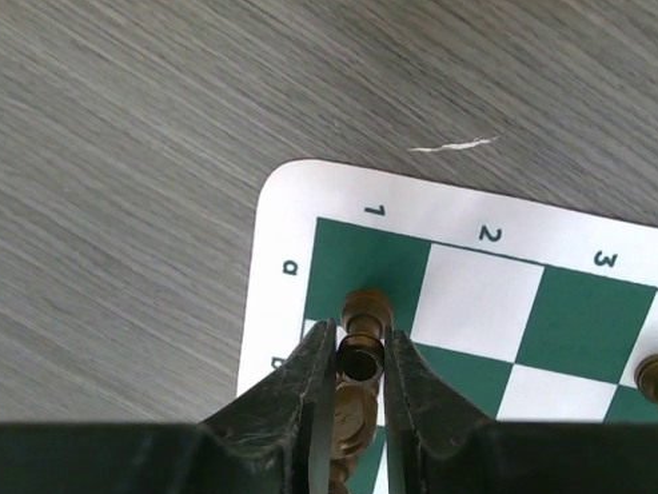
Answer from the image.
Where along the depth axis is point x=418, y=269, counting from the camera (cm)? Leave out the unit.
16.8
How far does the camera sit from point x=95, y=265 (cm)? Leave out the unit.
18.8
How far apart are point x=227, y=226 and point x=95, y=265 in real space, point to point (cm)? Leave out the unit.
5.1
Compute the norm of the vector from point x=298, y=267 to point x=411, y=353. Give it in cm. Leave out the unit.
6.8
Work out how far point x=411, y=353 is from the camera's viewpoint. Give it in cm. Leave out the unit.
11.6
What distance separates point x=298, y=267 from the camera (cm)? Leave out the unit.
17.5
